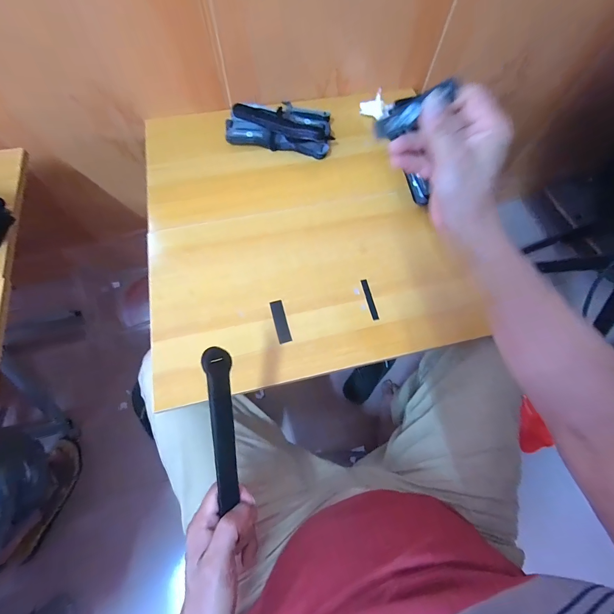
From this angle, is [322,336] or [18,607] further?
[18,607]

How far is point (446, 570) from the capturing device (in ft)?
0.88

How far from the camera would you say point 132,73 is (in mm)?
560

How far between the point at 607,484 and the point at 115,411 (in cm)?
109.1

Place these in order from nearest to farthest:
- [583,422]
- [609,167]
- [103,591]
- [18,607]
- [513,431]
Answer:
[583,422] → [513,431] → [18,607] → [103,591] → [609,167]

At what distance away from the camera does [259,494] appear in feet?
1.32

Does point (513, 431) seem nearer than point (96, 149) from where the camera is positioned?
Yes

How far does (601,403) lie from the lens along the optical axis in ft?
0.89

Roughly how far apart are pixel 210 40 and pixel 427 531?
818 millimetres

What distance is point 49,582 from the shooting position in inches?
26.56

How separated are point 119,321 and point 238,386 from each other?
77.5cm

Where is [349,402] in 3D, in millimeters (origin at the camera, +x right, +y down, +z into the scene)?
(129, 292, 920)

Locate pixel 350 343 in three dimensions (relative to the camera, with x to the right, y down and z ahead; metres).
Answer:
(0.067, 0.057, 0.467)

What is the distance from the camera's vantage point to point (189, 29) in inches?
20.85

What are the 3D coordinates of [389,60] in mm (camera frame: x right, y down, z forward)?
(173, -516, 630)

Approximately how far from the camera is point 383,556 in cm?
29.6

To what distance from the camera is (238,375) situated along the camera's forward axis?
42.1cm

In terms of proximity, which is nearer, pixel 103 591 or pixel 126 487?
pixel 103 591

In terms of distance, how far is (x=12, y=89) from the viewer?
558mm

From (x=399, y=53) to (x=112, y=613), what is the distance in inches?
57.37

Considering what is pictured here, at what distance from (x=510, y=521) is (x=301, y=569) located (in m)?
0.29

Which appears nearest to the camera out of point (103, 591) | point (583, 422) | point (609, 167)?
point (583, 422)

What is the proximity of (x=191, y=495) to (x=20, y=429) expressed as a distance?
601mm
